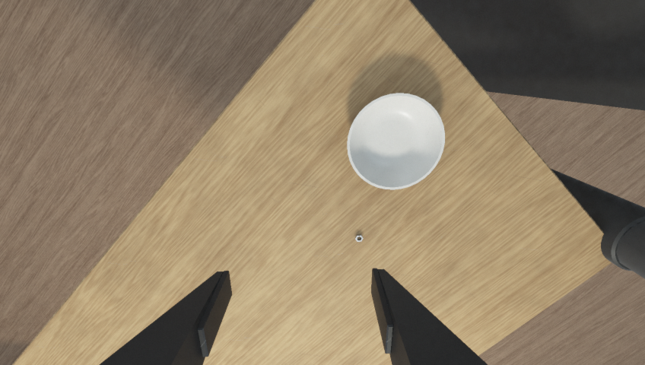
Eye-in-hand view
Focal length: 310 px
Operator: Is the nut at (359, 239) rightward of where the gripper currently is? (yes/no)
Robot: Yes.
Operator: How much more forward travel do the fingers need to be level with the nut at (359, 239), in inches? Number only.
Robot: 10.3
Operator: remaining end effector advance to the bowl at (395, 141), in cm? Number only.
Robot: 26.2
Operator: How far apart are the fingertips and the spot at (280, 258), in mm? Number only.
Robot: 313
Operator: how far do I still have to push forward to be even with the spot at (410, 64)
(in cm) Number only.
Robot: 26.7
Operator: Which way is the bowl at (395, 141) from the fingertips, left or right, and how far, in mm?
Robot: right by 105
